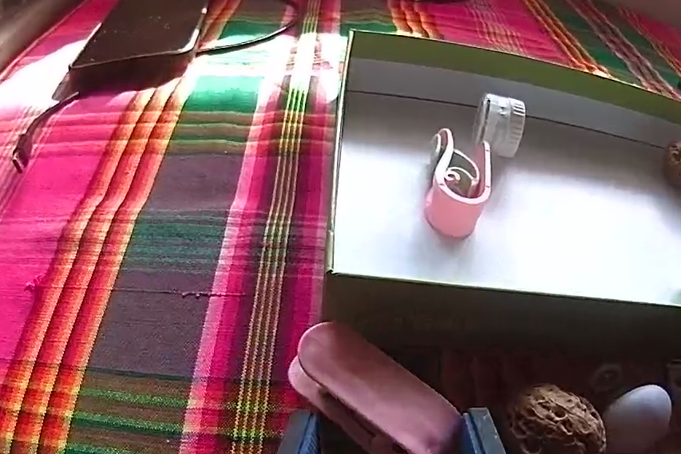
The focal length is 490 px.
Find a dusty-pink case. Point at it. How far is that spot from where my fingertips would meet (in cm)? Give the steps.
Where the fingertips would meet: pixel (387, 426), depth ≈ 13.1 cm
Dusty-pink case: pixel (373, 407), depth ≈ 11.8 cm
Ahead = object depth − fingertip depth = 11.8 − 13.1 = -1.3 cm
Right of the fingertips ≈ -0.3 cm
Down from the fingertips ≈ -0.8 cm
Total distance = √(ahead² + right² + down²) = √((-1.3)² + (-0.3)² + (-0.8)²) = 1.6 cm
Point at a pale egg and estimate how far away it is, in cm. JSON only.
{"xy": [640, 407], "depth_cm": 12.6}
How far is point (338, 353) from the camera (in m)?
0.12
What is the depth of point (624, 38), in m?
0.38
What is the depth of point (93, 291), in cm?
14.8
